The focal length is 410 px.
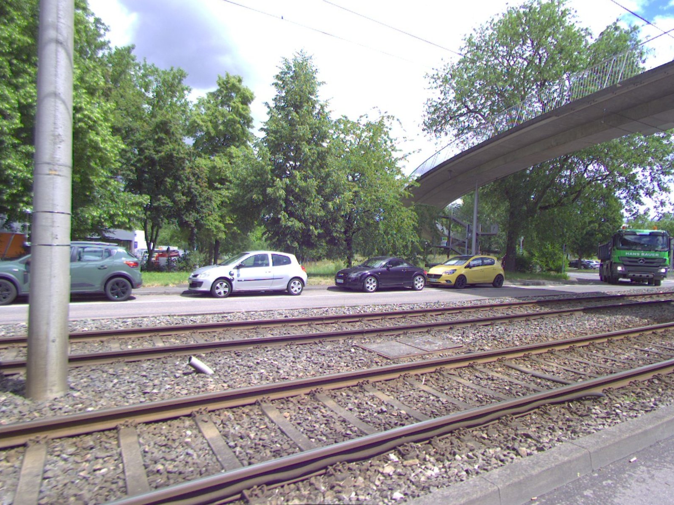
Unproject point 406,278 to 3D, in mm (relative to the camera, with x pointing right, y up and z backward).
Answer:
(2782, -1009, -16801)

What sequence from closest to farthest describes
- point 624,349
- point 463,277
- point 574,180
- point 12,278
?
point 624,349
point 12,278
point 463,277
point 574,180

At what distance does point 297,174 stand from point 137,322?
11343mm

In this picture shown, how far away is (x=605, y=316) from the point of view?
33.7ft

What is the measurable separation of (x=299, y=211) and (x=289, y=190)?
3.20 feet

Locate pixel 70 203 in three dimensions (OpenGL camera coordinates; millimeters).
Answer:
(-8806, 1551, -13552)

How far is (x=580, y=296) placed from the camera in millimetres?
14575

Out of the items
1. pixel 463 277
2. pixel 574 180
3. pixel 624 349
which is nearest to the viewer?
pixel 624 349

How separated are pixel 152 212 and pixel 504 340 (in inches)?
870

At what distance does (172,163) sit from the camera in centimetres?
2453

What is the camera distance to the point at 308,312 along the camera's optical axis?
944 centimetres

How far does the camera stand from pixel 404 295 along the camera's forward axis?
14.1 meters

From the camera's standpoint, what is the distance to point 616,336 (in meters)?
8.43

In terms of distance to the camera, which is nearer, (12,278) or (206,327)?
(206,327)

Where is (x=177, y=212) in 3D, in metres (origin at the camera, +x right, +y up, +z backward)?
(-10.27, 2.45, -26.49)

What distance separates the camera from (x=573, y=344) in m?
7.52

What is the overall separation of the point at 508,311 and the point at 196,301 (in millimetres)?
7905

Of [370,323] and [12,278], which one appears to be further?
[12,278]

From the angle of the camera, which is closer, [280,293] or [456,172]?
[280,293]

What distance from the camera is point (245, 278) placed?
43.5 feet

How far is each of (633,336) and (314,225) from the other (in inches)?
484

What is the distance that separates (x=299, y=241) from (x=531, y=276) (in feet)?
51.4

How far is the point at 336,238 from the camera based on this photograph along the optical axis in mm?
20054
